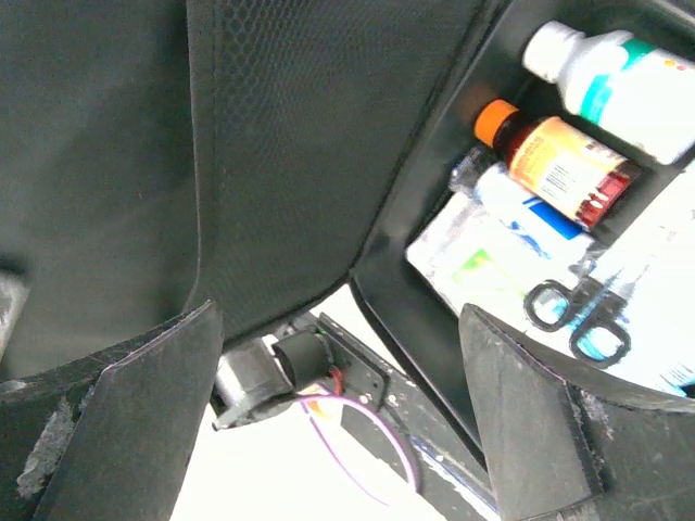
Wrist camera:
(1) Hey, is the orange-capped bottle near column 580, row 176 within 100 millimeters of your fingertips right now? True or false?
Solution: False
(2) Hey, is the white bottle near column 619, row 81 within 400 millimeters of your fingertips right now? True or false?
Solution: True
